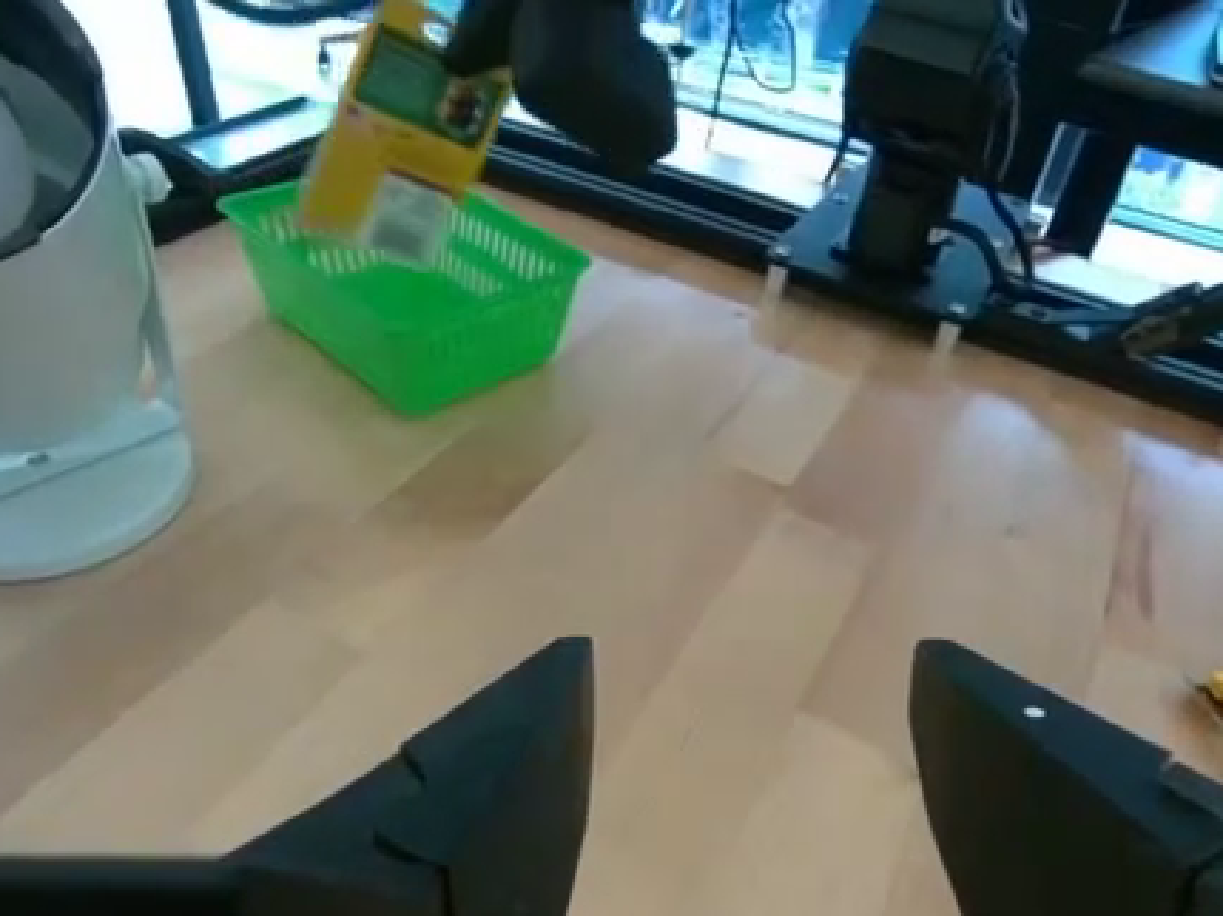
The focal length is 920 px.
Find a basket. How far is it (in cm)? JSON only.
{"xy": [439, 328], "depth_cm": 39.2}
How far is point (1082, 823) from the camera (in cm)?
7.0
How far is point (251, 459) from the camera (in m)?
0.389
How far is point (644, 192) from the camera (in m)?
0.610
